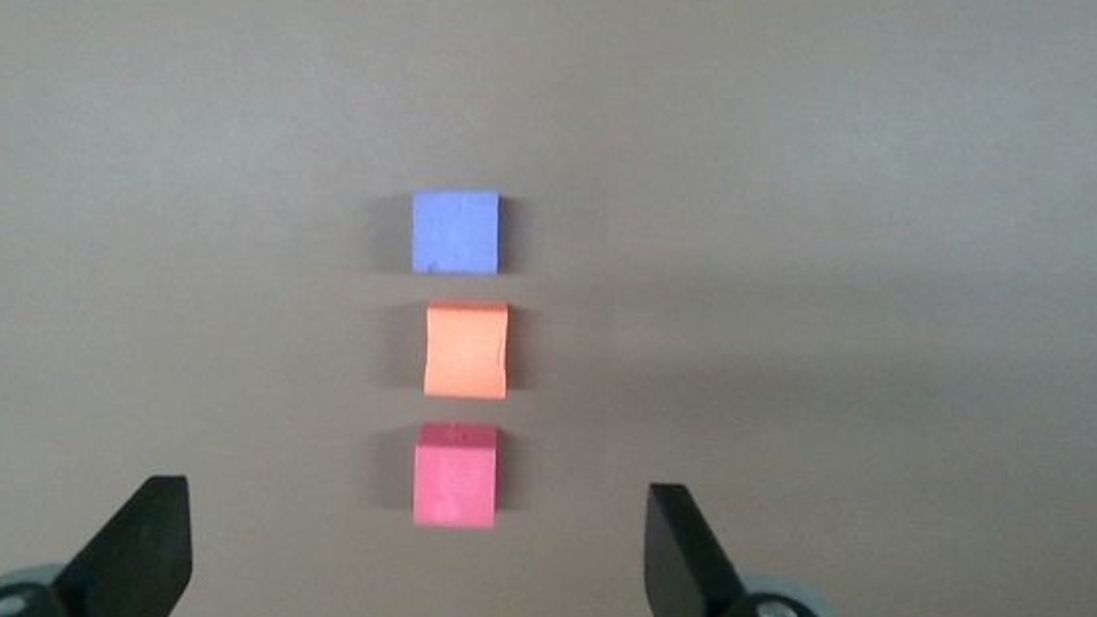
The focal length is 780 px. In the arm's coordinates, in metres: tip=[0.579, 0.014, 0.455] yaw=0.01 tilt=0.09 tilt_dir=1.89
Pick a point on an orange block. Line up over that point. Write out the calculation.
Orange block: pixel (464, 330)
Spot straight below the gripper: (471, 318)
Error right in the image: about -0.006 m
Error up in the image: about -0.009 m
Image right, in the arm's axes = (cos(yaw), sin(yaw)) = (cos(0.01), sin(0.01)) = (1.000, 0.010)
Image up, in the arm's axes = (-sin(yaw), cos(yaw)) = (-0.010, 1.000)
Move = error right * image right + error up * image up = -0.006 * (1.000, 0.010) + (-0.009) * (-0.010, 1.000) = (-0.006, -0.009) m
Goal = tip + move = (0.579, 0.014) + (-0.006, -0.009) = (0.573, 0.005) m
Length of the move = sqrt((-0.006)^2 + (-0.009)^2) = 0.011 m
Lined up to begin with (within 0.02 m)? 0.011 < 0.02, so yes
